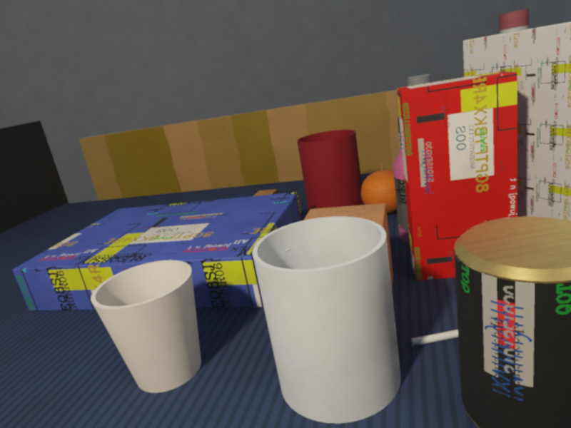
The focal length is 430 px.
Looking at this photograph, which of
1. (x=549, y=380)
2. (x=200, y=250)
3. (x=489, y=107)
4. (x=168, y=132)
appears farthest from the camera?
(x=168, y=132)

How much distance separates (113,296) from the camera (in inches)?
13.47

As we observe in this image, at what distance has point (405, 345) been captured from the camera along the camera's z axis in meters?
0.33

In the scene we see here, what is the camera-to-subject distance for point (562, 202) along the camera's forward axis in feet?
1.25

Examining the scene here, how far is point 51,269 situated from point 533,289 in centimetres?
46.1

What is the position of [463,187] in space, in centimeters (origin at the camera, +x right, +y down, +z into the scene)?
(15.8, -2.4, 38.2)

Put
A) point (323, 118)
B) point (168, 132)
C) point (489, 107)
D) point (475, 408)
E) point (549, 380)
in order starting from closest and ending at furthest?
point (549, 380)
point (475, 408)
point (489, 107)
point (323, 118)
point (168, 132)

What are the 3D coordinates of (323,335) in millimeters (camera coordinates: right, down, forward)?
(22, 71, 251)

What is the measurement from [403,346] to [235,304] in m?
0.17

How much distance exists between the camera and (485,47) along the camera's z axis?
0.41m

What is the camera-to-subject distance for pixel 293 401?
0.28 meters

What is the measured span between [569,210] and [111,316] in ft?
1.26

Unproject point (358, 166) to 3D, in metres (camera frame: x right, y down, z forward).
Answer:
(0.110, -0.071, 0.647)

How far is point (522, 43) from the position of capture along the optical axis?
1.234 ft

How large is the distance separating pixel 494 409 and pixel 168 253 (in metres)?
0.33

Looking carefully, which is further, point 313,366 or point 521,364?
point 313,366

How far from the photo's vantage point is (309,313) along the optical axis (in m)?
0.25

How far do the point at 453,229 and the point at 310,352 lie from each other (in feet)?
0.68

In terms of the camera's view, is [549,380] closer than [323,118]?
Yes

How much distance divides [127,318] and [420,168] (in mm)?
268

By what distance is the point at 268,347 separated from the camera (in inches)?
14.13

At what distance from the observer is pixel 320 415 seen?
0.27 m

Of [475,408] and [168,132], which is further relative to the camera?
[168,132]
